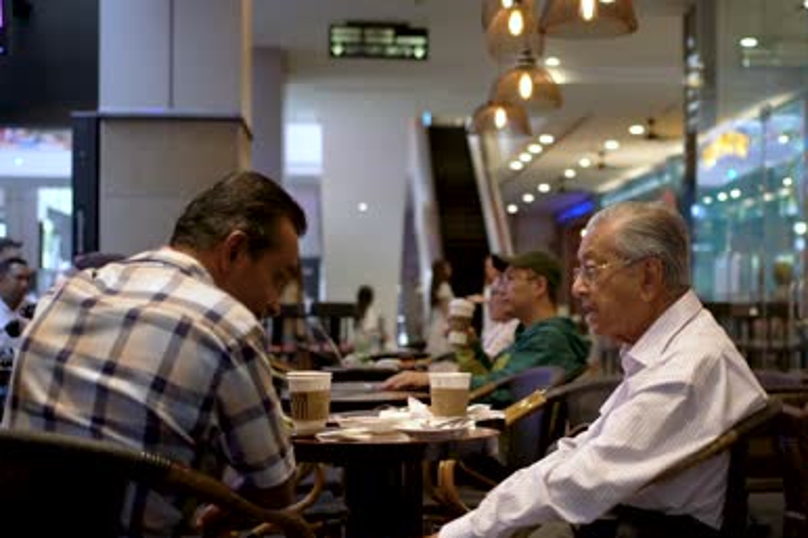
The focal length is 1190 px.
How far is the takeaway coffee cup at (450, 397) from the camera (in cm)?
289.5
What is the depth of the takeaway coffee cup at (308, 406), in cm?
277.0
